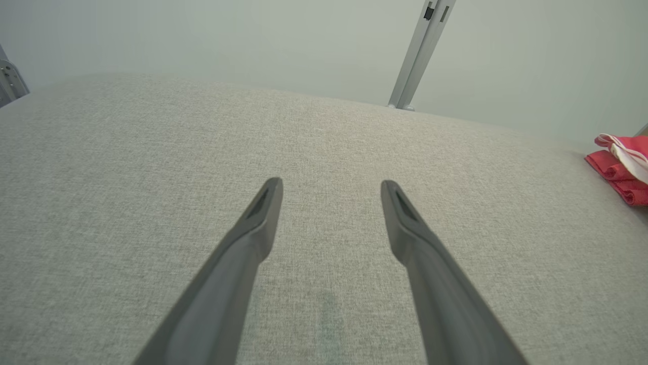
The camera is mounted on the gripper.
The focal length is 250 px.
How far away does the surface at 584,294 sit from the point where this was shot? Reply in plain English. The distance between the lens and the surface at 584,294 is 182 mm.
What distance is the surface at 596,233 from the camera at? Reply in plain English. The surface at 596,233 has a depth from the camera of 236 mm.
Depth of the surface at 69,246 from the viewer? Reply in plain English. The photo places the surface at 69,246 at a depth of 142 mm.
